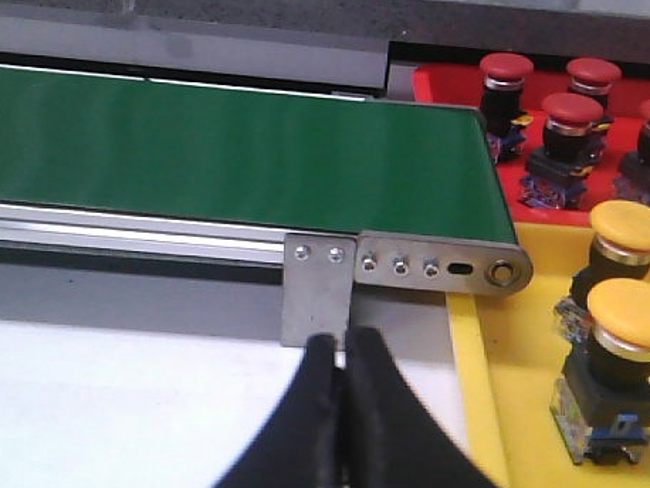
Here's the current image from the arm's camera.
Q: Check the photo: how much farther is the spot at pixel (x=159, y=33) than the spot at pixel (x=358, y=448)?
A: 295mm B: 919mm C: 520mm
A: C
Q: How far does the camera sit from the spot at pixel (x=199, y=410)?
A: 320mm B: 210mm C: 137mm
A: A
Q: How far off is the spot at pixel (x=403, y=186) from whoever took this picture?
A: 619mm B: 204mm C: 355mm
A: C
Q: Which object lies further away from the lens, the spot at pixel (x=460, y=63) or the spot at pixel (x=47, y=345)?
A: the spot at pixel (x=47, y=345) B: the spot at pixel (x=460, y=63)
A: B
